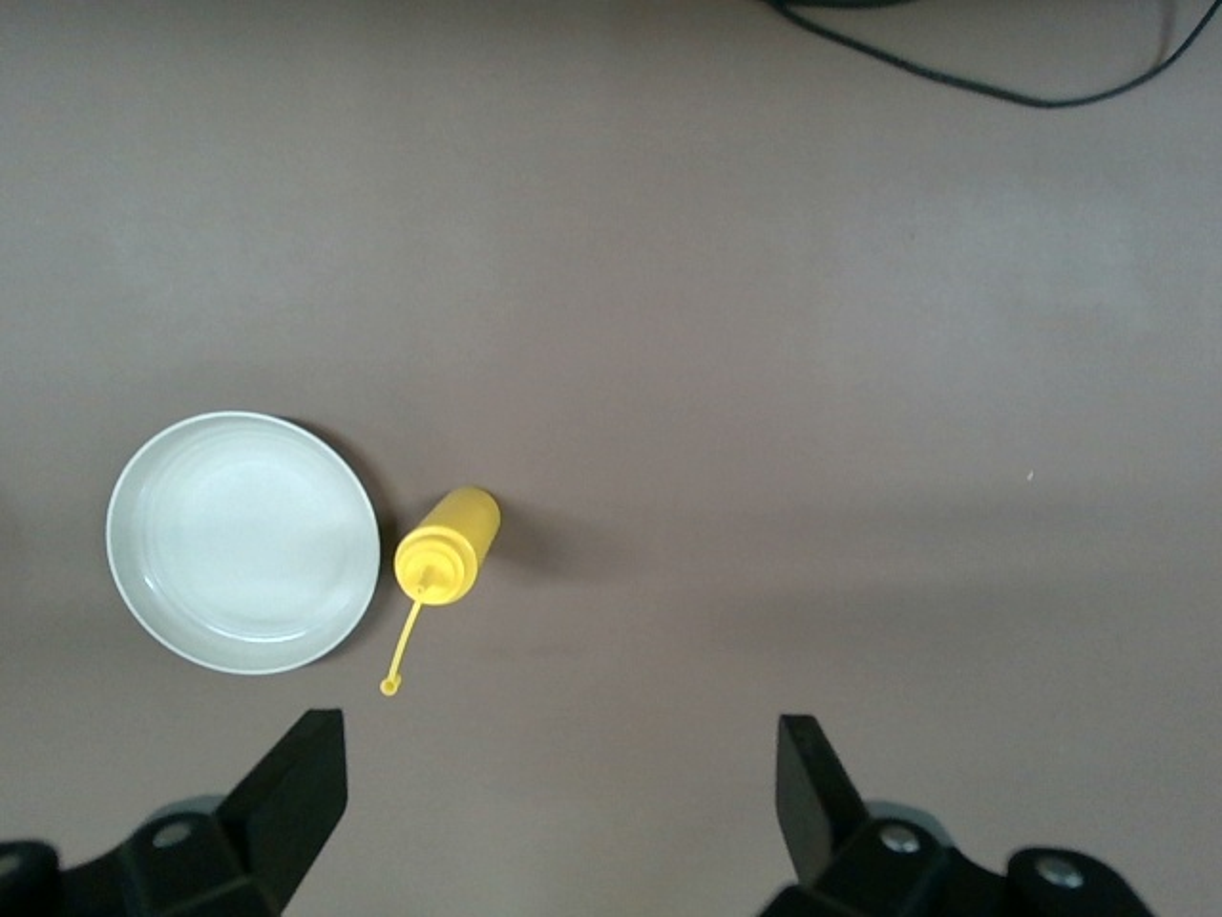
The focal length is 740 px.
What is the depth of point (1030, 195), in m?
0.545
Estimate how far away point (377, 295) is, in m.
0.541
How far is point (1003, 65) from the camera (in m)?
0.531
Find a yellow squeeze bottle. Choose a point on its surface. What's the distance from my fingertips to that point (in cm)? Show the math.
Where the fingertips would meet: pixel (567, 731), depth: about 16.4 cm
Yellow squeeze bottle: pixel (440, 558), depth: about 41.8 cm
Ahead = object depth - fingertip depth = 41.8 - 16.4 = 25.4 cm
Right of the fingertips: about -8.8 cm
Down from the fingertips: about -0.5 cm
Total distance = sqrt(ahead^2 + right^2 + down^2) = sqrt(25.4^2 + (-8.8)^2 + (-0.5)^2) = 26.9 cm
